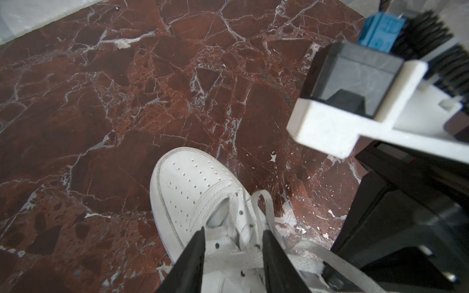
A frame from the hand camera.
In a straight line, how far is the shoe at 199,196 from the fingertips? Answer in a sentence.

I'd put it at 6.0 centimeters.

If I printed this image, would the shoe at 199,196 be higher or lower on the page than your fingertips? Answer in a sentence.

The shoe at 199,196 is higher in the image.

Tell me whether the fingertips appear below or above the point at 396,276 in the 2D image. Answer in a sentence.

The fingertips appear above the point at 396,276 in the 2D image.

